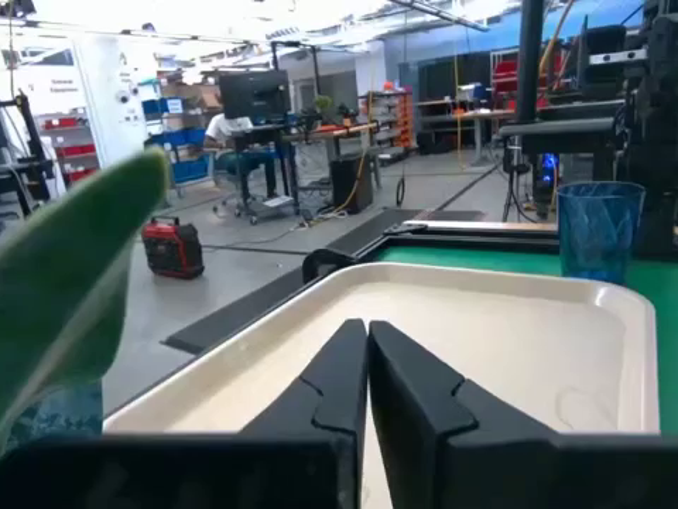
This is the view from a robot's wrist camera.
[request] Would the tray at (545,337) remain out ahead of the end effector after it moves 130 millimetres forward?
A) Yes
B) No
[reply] A)
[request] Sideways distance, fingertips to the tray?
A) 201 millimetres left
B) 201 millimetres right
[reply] B)
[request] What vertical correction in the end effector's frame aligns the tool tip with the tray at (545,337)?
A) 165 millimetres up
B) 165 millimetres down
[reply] B)
